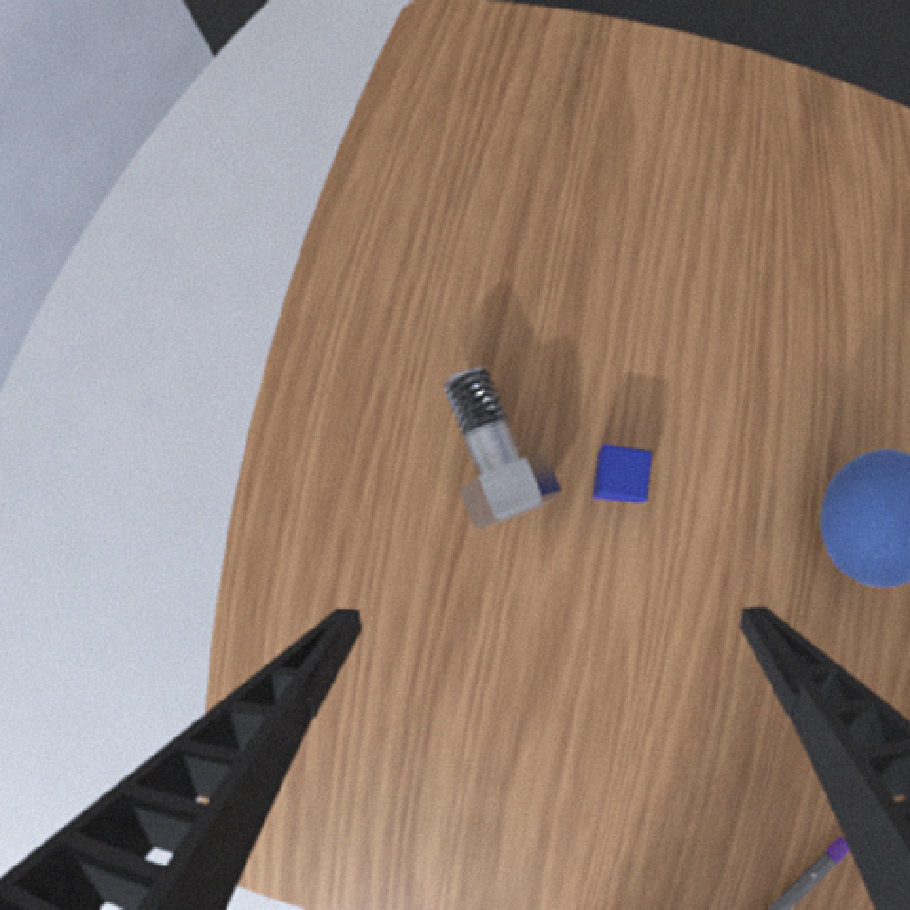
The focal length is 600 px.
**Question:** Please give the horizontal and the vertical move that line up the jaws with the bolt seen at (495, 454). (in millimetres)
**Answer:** 20 mm left / 15 mm up

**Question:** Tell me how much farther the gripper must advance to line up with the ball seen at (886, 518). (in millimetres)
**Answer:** about 66 mm

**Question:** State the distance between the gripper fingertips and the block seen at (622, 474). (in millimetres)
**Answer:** about 103 mm

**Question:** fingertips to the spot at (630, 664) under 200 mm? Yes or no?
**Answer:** yes

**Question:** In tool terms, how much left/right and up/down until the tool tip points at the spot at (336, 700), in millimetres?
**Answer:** 88 mm left / 87 mm down

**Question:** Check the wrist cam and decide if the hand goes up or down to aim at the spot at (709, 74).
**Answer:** up

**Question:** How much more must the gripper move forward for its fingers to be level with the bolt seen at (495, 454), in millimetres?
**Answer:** about 94 mm

